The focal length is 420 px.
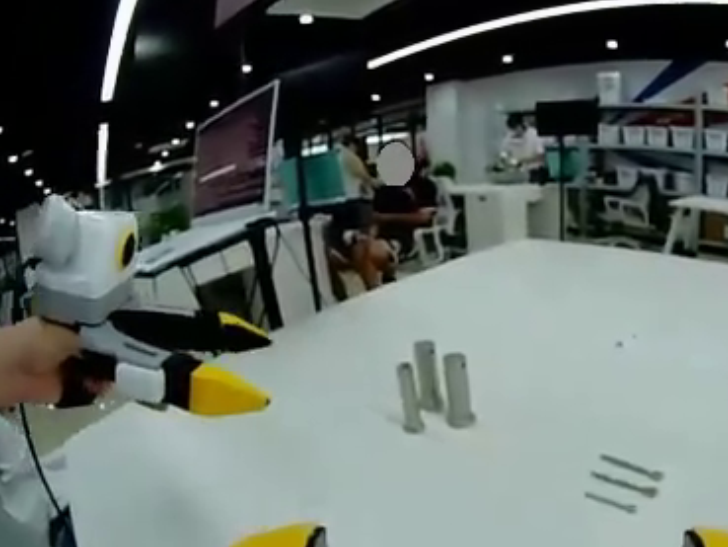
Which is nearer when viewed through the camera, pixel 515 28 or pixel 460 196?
pixel 460 196

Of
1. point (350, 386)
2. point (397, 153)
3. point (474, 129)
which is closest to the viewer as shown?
point (350, 386)

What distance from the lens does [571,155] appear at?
364.8cm

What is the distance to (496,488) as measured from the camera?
0.254 m

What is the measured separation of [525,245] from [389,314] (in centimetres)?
55.9

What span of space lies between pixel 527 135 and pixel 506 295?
450.7cm

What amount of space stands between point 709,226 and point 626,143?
1.585 m

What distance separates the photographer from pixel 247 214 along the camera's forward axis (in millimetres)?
743

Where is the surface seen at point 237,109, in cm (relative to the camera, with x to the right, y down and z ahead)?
(-27.3, -33.4, 78.3)

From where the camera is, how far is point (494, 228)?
3.500 m

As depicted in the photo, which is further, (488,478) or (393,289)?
(393,289)

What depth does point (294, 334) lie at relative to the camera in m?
0.635

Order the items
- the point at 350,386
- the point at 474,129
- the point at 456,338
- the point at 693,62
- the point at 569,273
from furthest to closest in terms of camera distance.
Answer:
the point at 474,129, the point at 693,62, the point at 569,273, the point at 456,338, the point at 350,386

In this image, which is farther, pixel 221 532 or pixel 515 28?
pixel 515 28

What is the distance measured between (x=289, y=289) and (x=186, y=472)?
184.5 cm

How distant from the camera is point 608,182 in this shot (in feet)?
15.036

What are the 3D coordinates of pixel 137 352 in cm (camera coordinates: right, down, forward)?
(-14.2, 3.9, 22.6)

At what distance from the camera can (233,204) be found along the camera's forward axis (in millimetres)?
781

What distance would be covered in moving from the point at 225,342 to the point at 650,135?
217.54 inches

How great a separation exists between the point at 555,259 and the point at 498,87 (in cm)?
569.4

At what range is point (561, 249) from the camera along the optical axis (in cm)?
95.6

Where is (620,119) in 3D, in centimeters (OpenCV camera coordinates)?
(311.4, -217.4, 444.3)

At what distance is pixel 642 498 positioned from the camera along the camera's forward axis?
20.2 centimetres
